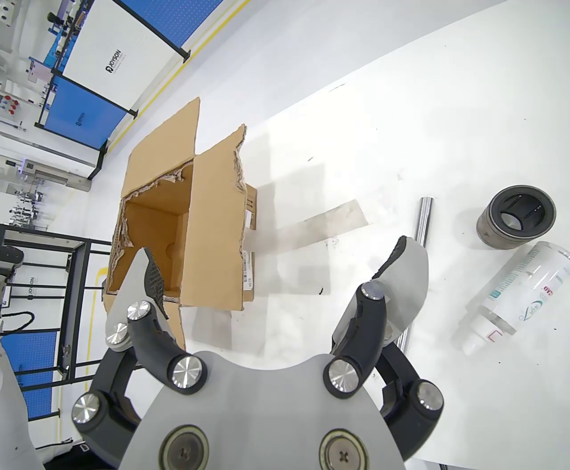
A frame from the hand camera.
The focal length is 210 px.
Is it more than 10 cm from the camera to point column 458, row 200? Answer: yes
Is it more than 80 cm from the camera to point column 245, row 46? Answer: yes
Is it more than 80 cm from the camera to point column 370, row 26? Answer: yes
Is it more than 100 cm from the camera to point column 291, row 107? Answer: no
